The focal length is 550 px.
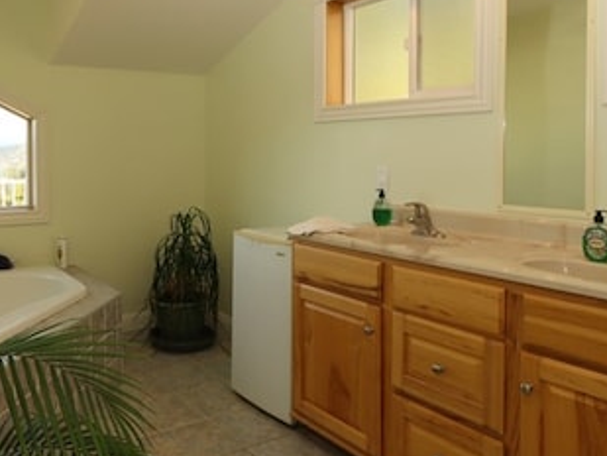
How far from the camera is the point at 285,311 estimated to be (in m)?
2.55

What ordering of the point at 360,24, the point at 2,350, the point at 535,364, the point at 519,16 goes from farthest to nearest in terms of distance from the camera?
the point at 360,24
the point at 519,16
the point at 535,364
the point at 2,350

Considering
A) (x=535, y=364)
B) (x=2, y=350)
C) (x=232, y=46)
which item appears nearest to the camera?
(x=2, y=350)

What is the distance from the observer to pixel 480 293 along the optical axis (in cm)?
181

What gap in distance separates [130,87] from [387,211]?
6.60 feet

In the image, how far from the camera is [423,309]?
1990 mm

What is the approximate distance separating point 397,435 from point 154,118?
2530mm

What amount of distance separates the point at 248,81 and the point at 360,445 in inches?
86.5

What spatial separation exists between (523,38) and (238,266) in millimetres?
1601

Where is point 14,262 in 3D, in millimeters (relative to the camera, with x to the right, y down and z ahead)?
(-1773, 218, 3150)

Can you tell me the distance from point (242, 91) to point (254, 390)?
6.03 feet

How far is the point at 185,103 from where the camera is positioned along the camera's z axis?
3.79m

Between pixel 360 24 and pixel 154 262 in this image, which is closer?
pixel 360 24

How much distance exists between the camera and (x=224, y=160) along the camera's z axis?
374 cm

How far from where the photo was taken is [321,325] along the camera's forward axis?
2381mm

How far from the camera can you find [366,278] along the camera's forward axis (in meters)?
2.15

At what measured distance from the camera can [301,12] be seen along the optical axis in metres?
3.02

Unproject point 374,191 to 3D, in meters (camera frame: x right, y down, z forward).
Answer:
(0.32, -0.19, 2.76)

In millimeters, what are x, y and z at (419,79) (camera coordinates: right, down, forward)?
(518, -697, 2626)

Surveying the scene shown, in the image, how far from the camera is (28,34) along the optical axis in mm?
3059

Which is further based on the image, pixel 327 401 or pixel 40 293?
pixel 40 293

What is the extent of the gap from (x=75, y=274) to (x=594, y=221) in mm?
2611

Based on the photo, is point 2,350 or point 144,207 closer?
point 2,350
